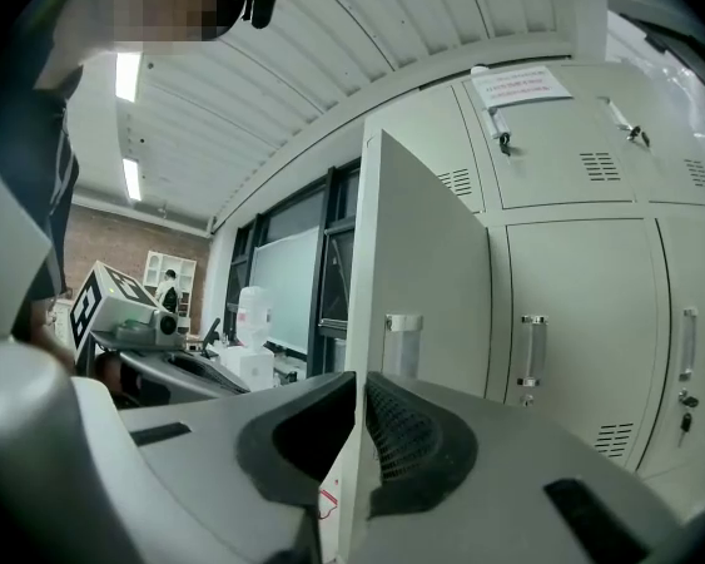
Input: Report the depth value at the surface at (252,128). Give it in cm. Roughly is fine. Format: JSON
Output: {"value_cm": 151}
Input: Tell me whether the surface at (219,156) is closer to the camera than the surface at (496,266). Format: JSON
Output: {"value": false}
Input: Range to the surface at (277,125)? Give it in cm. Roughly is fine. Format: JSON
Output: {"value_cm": 152}
